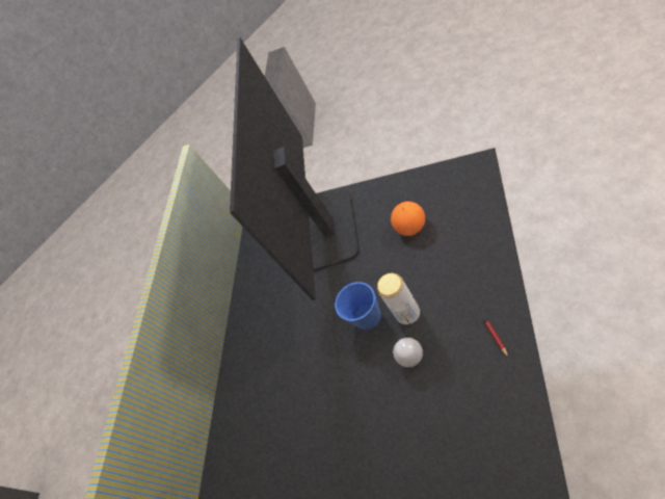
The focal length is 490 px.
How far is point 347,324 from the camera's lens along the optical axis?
109.3 centimetres

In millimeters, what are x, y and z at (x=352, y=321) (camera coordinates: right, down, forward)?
(41, 148, 1011)

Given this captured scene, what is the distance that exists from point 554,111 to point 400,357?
6.098 ft

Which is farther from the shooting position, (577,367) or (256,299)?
(577,367)

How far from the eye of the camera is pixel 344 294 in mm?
1059

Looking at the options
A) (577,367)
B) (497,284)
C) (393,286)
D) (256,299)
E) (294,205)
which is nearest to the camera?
(393,286)

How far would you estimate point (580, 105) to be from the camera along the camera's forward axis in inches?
89.94

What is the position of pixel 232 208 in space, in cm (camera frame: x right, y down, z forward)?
(-16.1, -6.6, 79.4)

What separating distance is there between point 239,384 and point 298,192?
45.4 cm

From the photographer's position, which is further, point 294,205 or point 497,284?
point 294,205

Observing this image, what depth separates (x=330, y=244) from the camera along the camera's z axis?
1222 millimetres

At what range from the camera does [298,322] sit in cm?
114.8

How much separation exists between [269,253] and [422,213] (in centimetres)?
39.8

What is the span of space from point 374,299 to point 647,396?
114.1 cm

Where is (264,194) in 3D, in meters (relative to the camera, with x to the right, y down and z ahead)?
(-0.129, -0.104, 0.939)

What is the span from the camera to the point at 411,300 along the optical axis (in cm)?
98.7

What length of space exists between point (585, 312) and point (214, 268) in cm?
134.3

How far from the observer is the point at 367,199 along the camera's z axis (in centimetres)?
126.9

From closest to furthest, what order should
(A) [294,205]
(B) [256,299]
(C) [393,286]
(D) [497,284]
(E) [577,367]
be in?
1. (C) [393,286]
2. (D) [497,284]
3. (A) [294,205]
4. (B) [256,299]
5. (E) [577,367]

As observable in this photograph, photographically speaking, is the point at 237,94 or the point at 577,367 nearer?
the point at 237,94

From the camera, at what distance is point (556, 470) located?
2.610 feet

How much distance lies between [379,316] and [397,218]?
0.732ft

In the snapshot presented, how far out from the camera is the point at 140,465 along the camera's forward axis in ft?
2.93
